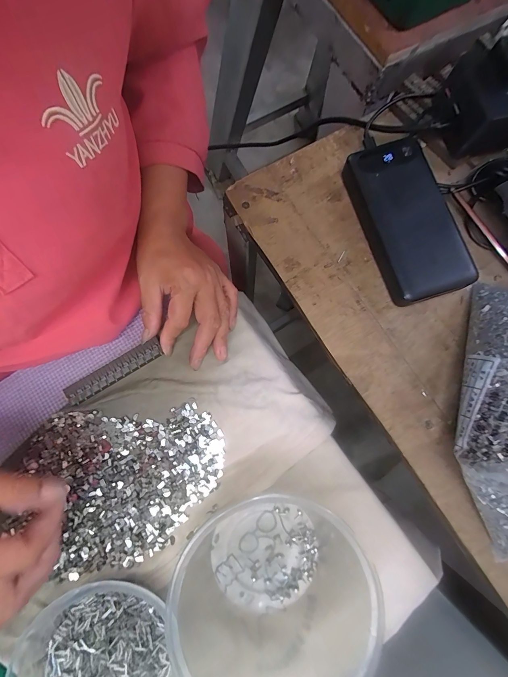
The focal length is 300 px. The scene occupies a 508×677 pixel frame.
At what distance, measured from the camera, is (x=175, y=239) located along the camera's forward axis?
0.912 ft

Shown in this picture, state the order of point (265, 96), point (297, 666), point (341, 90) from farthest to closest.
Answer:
point (265, 96), point (341, 90), point (297, 666)

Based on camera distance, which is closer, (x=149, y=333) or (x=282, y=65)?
(x=149, y=333)

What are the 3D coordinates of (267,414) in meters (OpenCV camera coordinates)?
(0.013, 0.074, 0.287)

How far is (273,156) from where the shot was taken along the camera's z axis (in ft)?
3.632

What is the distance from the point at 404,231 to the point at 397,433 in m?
0.183

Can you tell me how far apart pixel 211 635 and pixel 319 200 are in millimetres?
407

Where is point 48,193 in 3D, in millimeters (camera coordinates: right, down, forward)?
(-120, -85, 174)

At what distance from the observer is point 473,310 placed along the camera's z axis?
0.890 ft

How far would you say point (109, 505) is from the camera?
25.5cm

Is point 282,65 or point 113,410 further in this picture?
point 282,65

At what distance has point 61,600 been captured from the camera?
0.771 ft

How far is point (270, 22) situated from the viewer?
57.8 centimetres

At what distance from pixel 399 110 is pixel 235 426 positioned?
37.7cm

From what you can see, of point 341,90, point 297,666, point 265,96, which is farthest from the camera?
point 265,96

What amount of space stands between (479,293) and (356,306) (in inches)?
4.39

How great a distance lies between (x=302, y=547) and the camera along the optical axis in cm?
27.5

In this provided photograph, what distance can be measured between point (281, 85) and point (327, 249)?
146.0cm

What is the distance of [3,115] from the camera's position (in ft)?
0.468

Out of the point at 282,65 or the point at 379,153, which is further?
the point at 282,65

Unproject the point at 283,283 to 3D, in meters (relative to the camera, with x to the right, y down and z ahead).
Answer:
(0.029, -0.054, 0.292)

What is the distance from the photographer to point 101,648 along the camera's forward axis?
22.9 cm

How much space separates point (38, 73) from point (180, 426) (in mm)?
254
